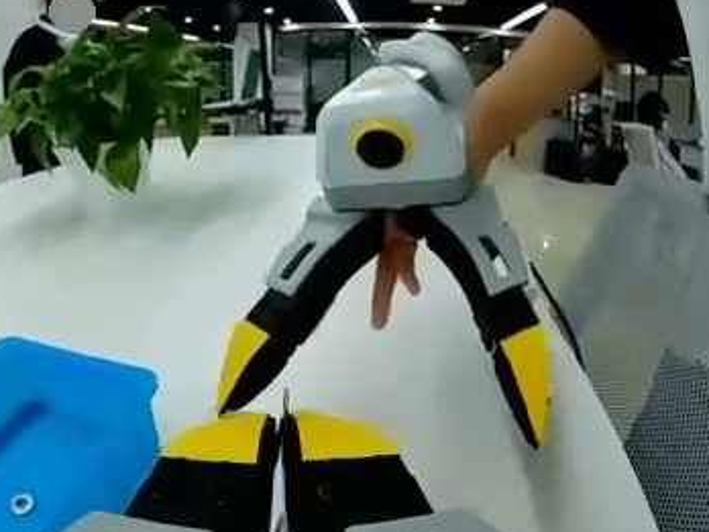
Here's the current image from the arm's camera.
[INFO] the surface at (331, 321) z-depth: 37.6 cm
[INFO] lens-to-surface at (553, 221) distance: 368.3 cm
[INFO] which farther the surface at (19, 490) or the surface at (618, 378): the surface at (618, 378)
